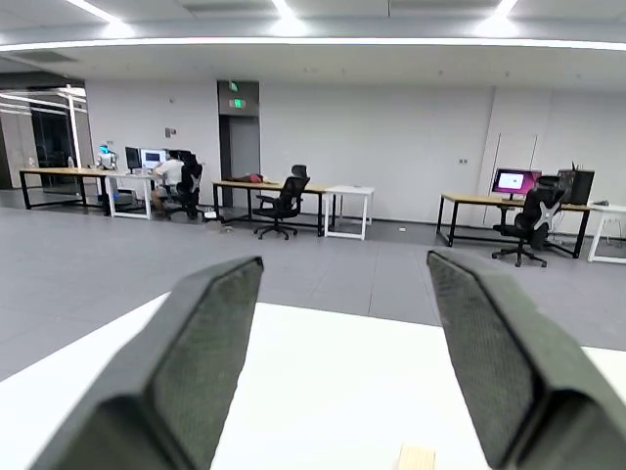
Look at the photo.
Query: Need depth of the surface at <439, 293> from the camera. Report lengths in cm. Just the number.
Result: 9.1
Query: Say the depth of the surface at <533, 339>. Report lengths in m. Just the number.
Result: 0.056
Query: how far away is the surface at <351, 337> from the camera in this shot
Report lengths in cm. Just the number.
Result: 56.3
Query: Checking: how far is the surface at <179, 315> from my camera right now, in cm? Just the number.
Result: 6.0
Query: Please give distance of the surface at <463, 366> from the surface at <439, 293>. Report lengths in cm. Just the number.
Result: 2.2
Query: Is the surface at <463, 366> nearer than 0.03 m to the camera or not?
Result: no
